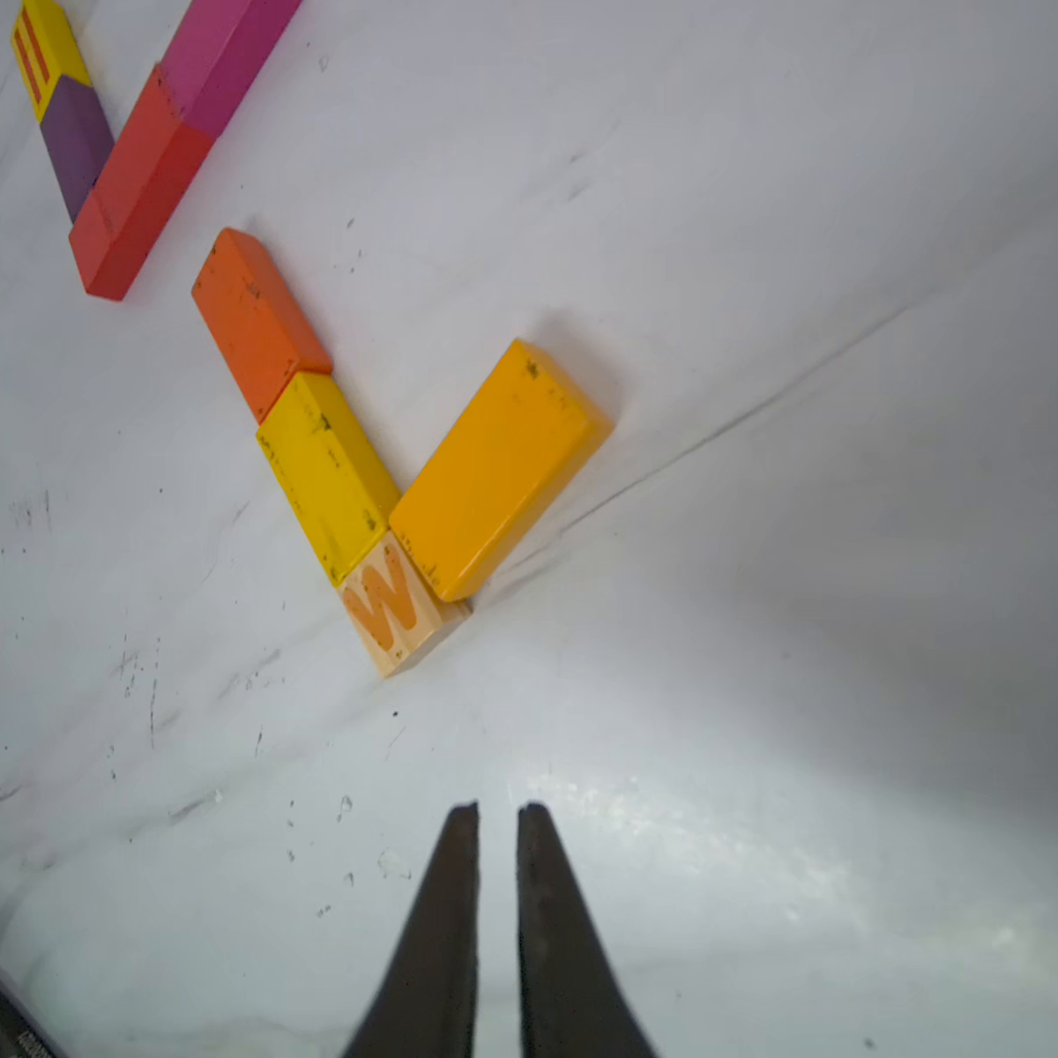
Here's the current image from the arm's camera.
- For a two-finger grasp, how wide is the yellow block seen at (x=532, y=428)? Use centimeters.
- 3.1 centimetres
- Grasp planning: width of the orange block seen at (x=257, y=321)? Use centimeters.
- 3.1 centimetres
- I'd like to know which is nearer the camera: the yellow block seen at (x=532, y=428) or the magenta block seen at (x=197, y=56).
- the yellow block
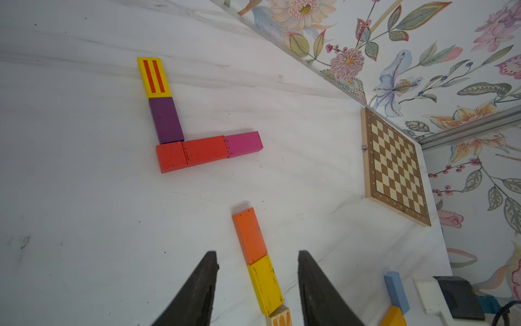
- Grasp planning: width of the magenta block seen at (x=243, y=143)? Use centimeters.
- 3.0 centimetres
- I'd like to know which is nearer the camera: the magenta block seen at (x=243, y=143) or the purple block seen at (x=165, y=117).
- the purple block
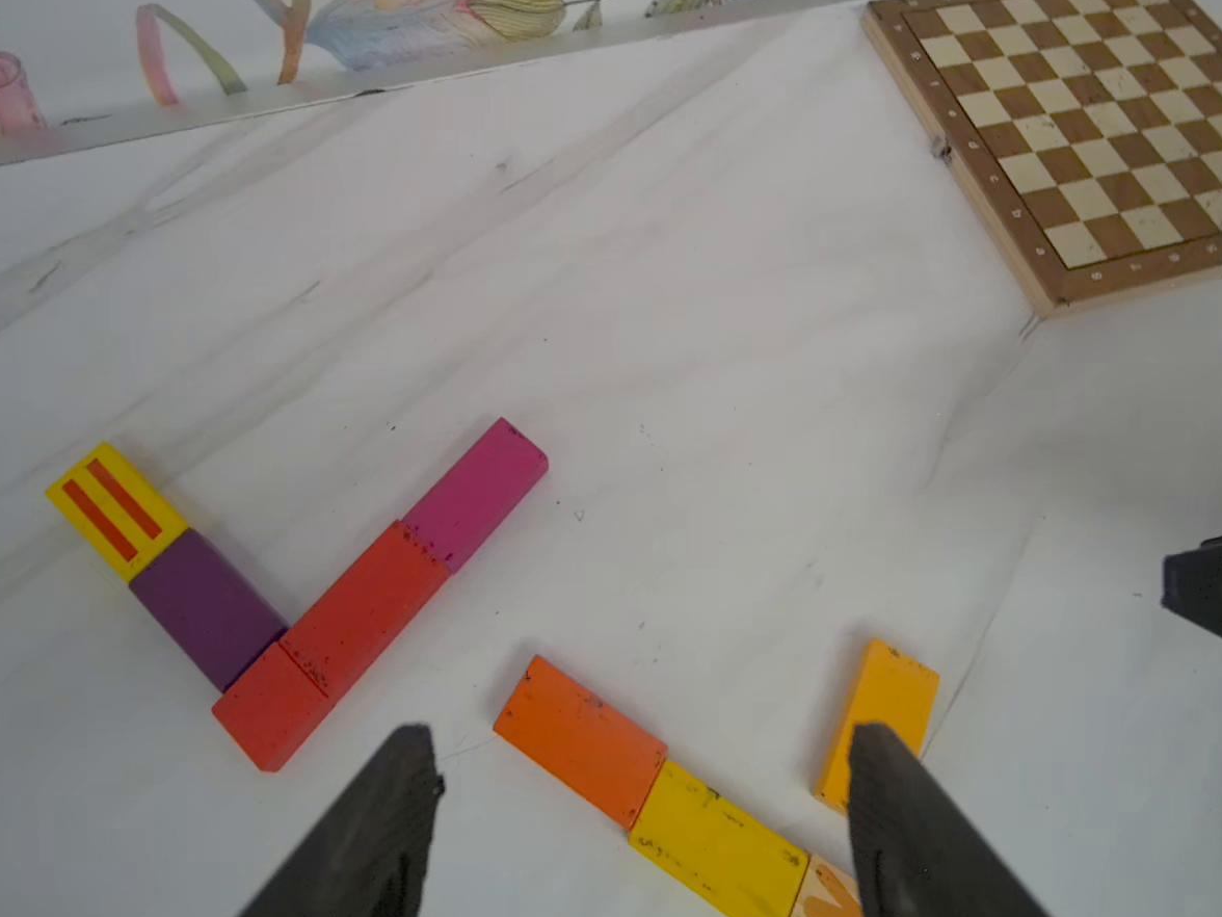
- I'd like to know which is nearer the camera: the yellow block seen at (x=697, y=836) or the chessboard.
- the yellow block
